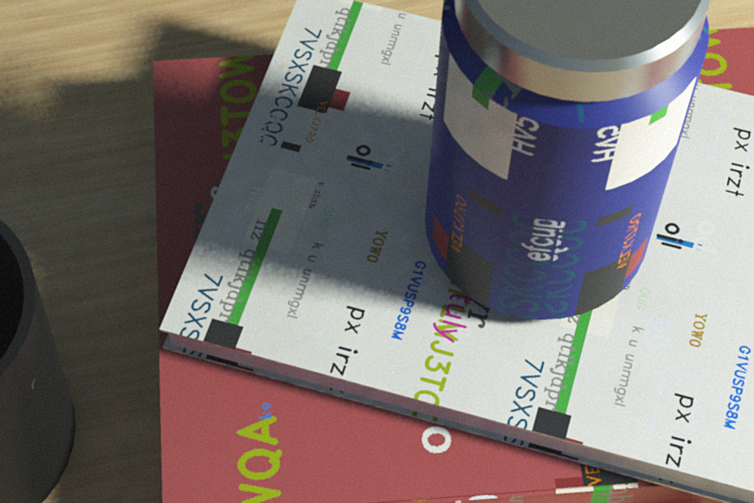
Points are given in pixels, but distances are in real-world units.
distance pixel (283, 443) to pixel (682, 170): 0.15 meters.
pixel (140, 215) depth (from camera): 0.53 meters.
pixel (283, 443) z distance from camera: 0.46 meters.
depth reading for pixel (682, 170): 0.50 meters.
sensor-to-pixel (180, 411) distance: 0.47 meters.
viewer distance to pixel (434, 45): 0.52 meters.
